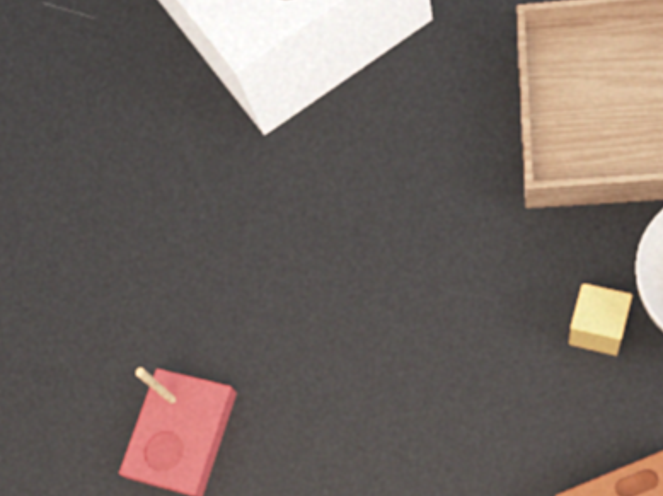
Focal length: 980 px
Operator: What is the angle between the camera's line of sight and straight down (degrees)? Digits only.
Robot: 28
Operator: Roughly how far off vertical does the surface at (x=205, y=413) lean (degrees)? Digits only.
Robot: 90
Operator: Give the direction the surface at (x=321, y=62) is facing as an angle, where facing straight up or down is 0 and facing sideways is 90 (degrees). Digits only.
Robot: 90
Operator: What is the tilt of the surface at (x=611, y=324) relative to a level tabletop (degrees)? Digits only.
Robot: 0
